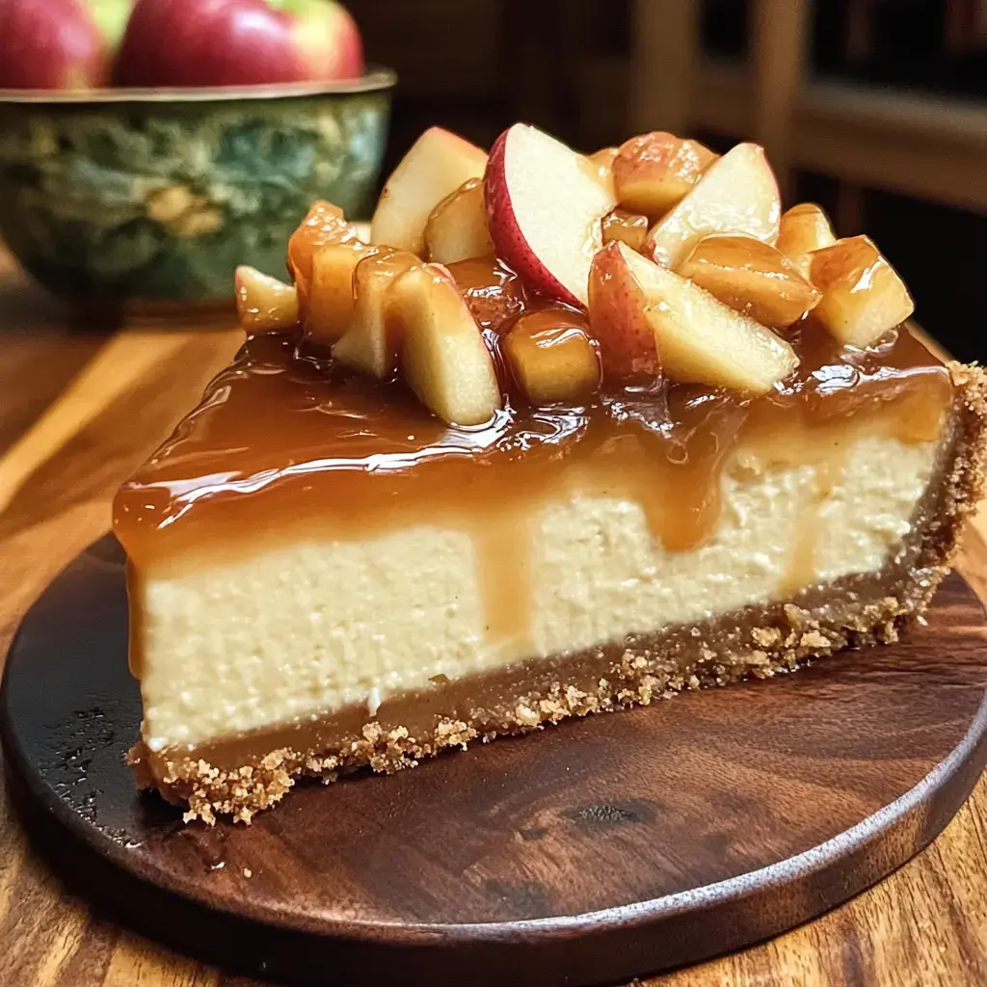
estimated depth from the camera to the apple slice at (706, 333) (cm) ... 23
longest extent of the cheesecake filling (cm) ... 11
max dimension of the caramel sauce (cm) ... 11
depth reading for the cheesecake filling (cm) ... 23
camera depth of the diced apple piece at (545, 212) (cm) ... 24
